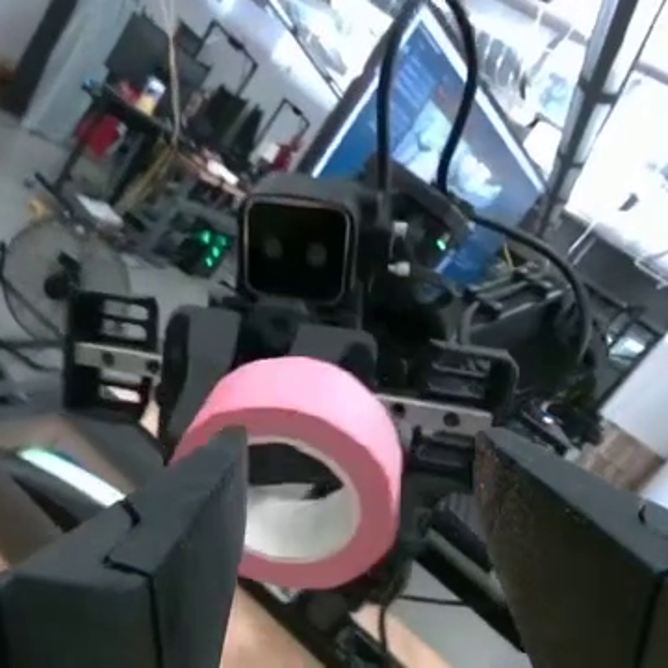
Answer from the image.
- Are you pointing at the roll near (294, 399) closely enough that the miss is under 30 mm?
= Yes.
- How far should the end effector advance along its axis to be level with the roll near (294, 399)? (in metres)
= 0.039
